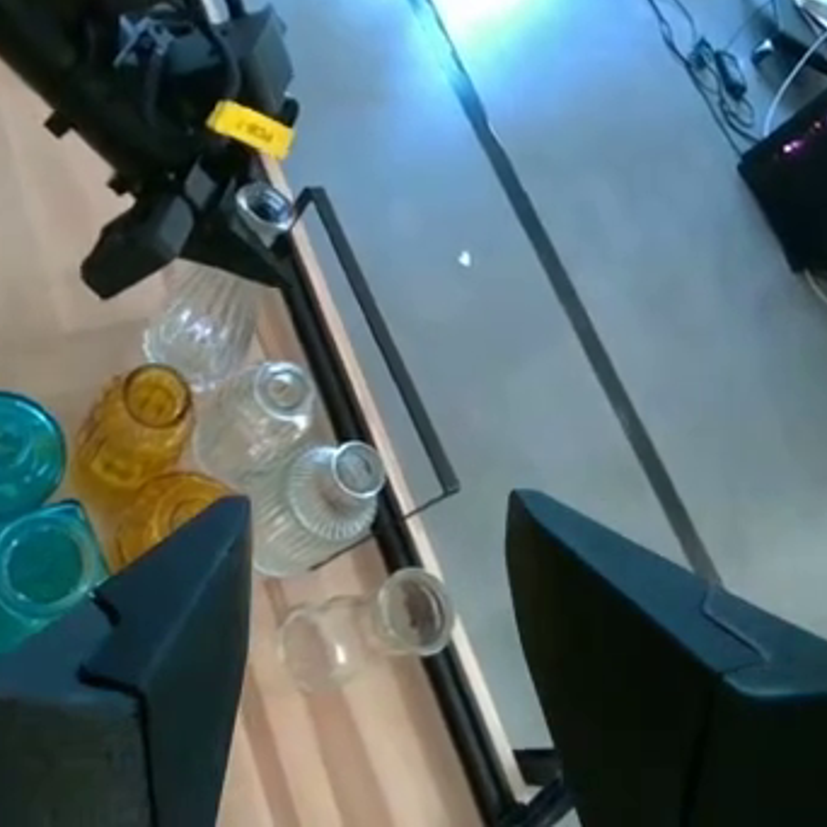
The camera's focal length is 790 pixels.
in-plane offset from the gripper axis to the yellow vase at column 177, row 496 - 3.1 inches to the left, 5.3 inches down
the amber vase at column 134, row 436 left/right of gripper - Left
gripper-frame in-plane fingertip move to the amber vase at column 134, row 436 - 4.0 inches to the left, 4.2 inches down
